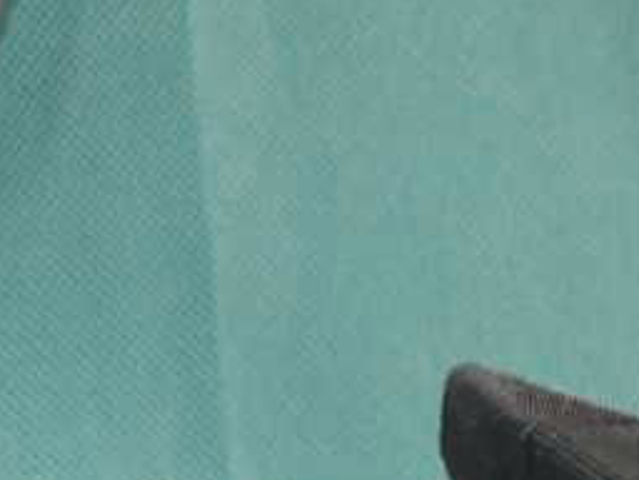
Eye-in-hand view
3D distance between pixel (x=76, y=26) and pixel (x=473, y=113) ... 6.3 cm
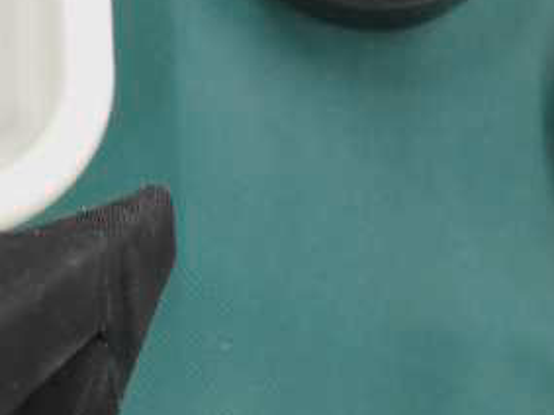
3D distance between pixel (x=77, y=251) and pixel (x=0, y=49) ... 16.4 cm
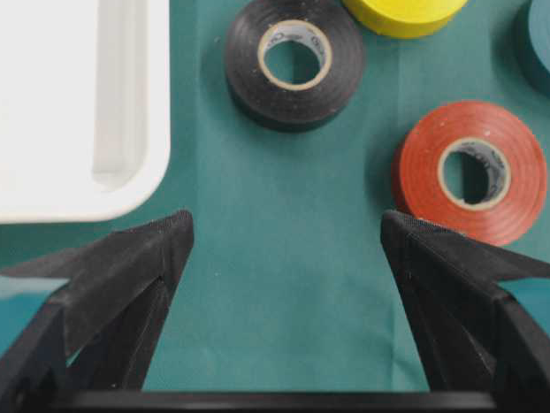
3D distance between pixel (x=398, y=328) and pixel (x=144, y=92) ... 16.5 cm
